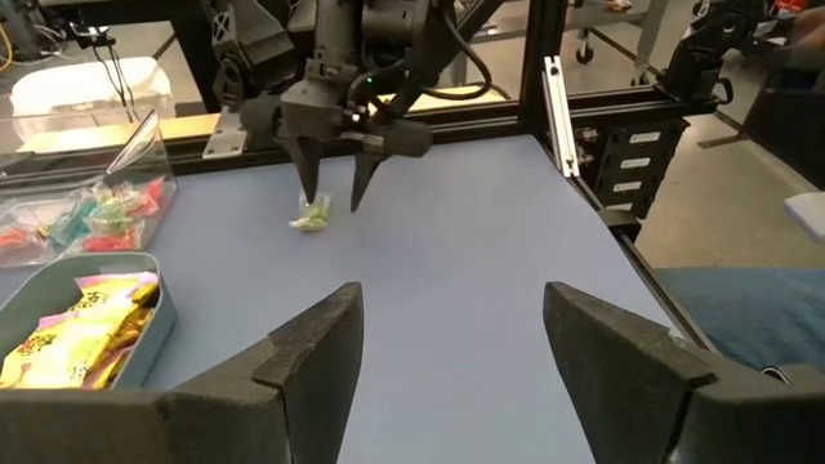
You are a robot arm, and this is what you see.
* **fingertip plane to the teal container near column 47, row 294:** 204 millimetres
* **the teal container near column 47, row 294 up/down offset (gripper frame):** 105 millimetres down
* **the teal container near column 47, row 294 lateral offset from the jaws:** 313 millimetres left
